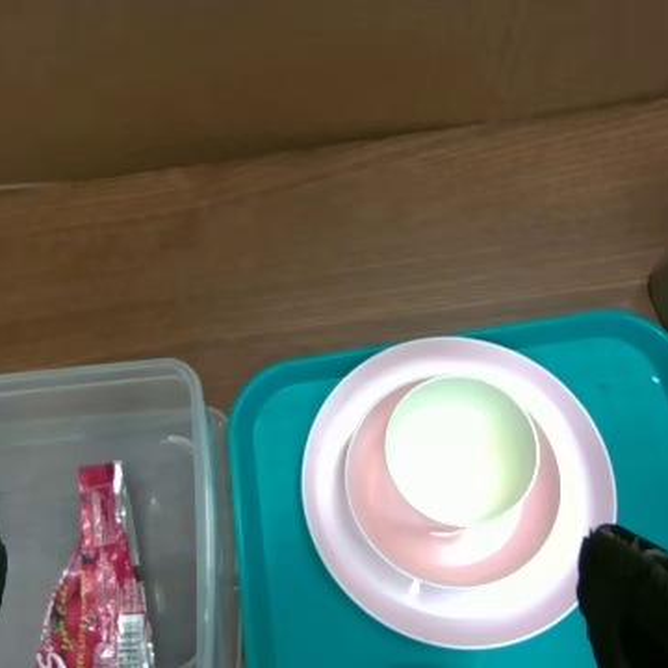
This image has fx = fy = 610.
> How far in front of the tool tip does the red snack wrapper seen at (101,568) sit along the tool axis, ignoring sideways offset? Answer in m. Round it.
Close to 0.19 m.
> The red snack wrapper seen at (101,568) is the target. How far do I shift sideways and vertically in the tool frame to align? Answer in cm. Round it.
It's 12 cm left and 22 cm down.
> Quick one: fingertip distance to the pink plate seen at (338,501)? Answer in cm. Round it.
Roughly 28 cm.
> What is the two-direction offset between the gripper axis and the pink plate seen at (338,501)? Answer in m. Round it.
You'd move 0.03 m right and 0.18 m down.
